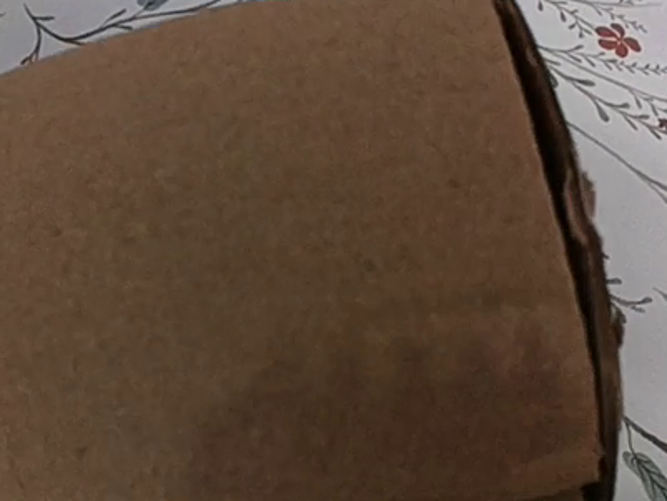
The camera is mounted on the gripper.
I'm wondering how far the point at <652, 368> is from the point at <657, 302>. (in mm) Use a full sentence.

A straight line from the point at <657, 302> to the point at <652, 368> would be 17 millimeters long.

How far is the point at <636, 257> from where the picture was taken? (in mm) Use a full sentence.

The point at <636, 257> sits 134 millimeters from the camera.

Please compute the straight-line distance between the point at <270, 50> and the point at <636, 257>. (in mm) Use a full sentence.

From the point at <270, 50> to the point at <636, 257> it is 119 millimeters.

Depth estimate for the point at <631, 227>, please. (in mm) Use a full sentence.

The point at <631, 227> appears at a camera distance of 137 millimeters.

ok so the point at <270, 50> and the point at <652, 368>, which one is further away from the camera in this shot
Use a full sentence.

In terms of distance to the camera, between the point at <270, 50> and the point at <652, 368> the larger belongs to the point at <652, 368>.

